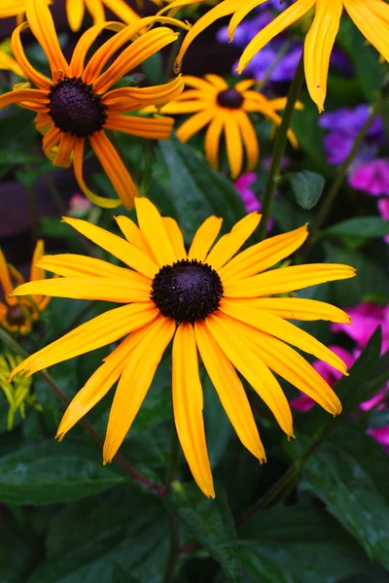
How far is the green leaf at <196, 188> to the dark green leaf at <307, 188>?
6.0 cm
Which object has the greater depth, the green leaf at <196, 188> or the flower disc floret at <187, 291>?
The green leaf
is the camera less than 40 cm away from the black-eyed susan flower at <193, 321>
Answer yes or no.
Yes
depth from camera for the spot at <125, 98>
21.8 cm
